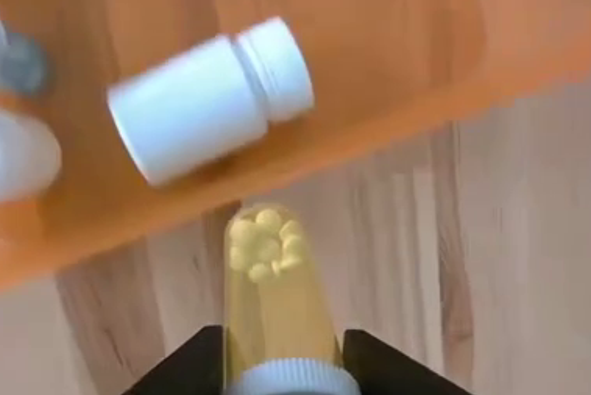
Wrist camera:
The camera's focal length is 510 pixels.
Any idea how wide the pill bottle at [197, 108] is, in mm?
38 millimeters
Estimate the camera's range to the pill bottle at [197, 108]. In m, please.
0.177 meters
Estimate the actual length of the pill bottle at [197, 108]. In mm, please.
71 millimeters
